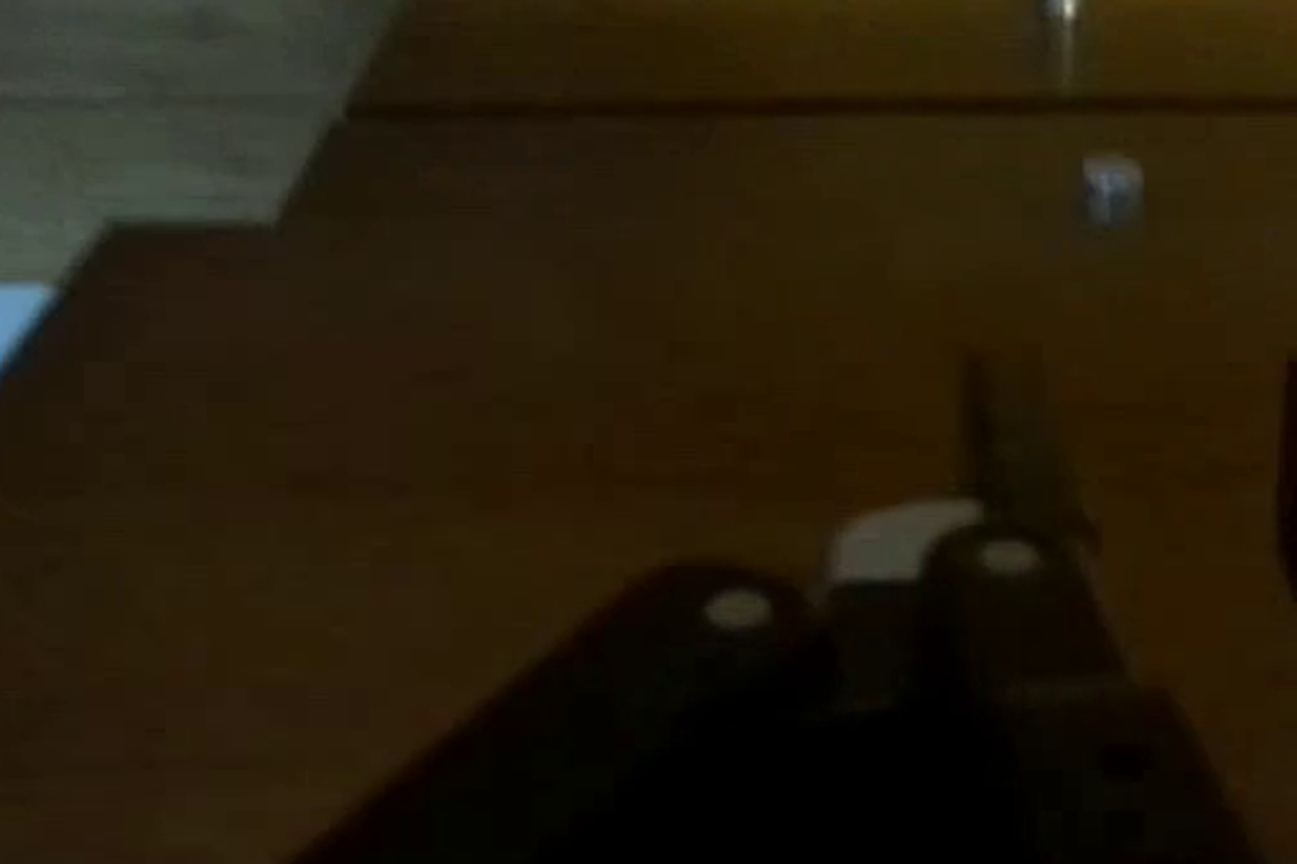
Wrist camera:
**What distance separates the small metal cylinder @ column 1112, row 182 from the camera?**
The camera is 37.9 cm from the small metal cylinder @ column 1112, row 182.

